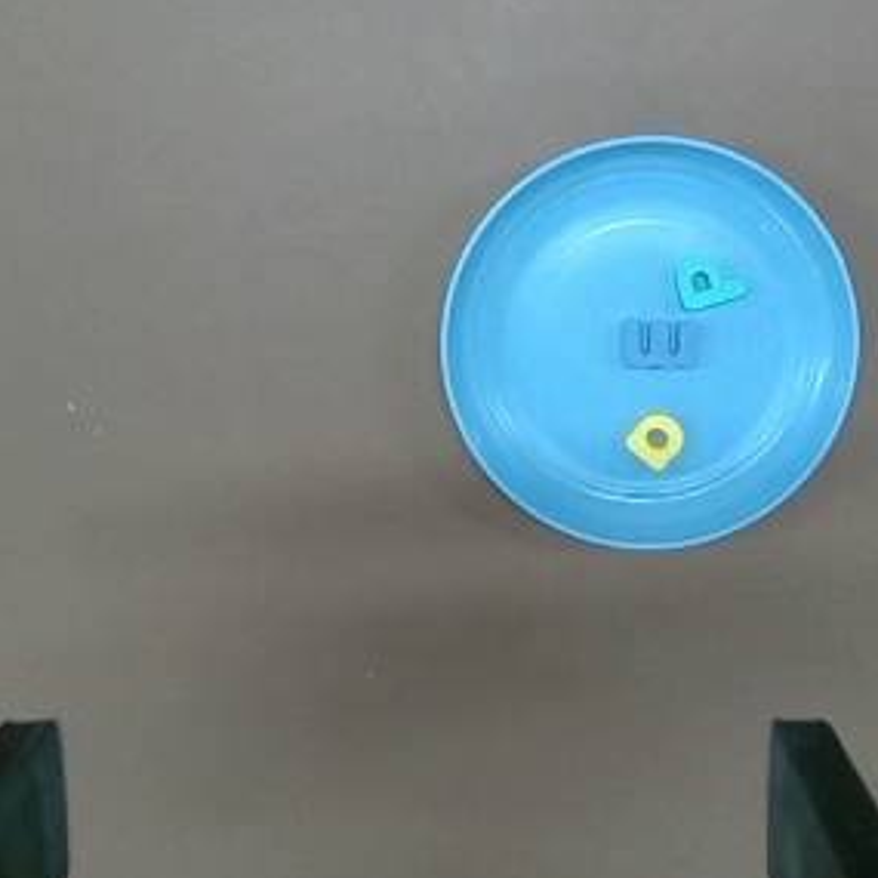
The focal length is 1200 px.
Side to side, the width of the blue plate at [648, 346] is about 19.6cm.
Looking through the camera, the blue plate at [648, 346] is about 57.9cm away.
